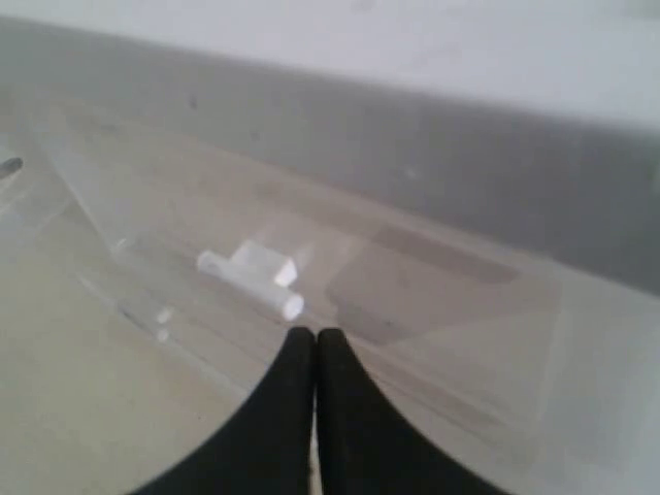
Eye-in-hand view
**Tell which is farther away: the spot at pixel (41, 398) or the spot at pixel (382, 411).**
The spot at pixel (41, 398)

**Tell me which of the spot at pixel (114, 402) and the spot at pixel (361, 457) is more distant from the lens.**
The spot at pixel (114, 402)

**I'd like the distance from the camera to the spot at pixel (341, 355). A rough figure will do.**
~10cm

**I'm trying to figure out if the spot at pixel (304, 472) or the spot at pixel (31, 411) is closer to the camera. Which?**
The spot at pixel (304, 472)

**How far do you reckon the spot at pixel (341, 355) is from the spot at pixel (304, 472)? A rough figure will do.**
~4cm

